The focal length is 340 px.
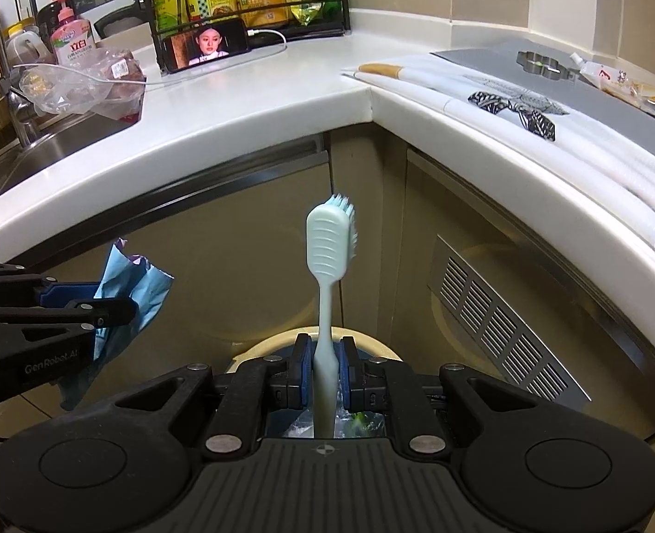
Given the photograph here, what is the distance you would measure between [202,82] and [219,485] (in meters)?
0.520

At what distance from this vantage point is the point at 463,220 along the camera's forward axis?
0.306 metres

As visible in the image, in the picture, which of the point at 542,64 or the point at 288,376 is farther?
the point at 542,64

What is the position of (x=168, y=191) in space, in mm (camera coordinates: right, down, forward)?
(-154, -72, 306)

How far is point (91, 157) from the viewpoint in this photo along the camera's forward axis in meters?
0.285

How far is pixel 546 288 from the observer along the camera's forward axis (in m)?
0.235

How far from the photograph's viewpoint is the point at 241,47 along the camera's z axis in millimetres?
562

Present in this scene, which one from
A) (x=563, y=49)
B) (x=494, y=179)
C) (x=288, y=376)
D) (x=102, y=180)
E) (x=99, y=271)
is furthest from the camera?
(x=563, y=49)

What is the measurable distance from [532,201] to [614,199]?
5.9 centimetres

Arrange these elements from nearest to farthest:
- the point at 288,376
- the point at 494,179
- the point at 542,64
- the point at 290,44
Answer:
the point at 288,376 < the point at 494,179 < the point at 542,64 < the point at 290,44

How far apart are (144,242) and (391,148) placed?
0.954 feet

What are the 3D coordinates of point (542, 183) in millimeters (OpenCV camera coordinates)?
(137, -52, 185)

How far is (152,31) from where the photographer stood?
47.0 centimetres

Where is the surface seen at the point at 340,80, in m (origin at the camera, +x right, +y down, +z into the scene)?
(0.014, -0.208, 0.347)

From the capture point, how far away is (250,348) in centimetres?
52.3

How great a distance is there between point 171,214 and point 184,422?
0.982 ft

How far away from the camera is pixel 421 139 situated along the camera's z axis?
28.2 cm

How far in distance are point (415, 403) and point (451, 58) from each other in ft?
1.502

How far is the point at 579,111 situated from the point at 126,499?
1.376 ft

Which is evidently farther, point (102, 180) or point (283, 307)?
point (283, 307)

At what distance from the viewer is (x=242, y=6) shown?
0.534 metres

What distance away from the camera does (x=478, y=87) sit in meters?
0.260

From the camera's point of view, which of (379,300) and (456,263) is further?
(379,300)
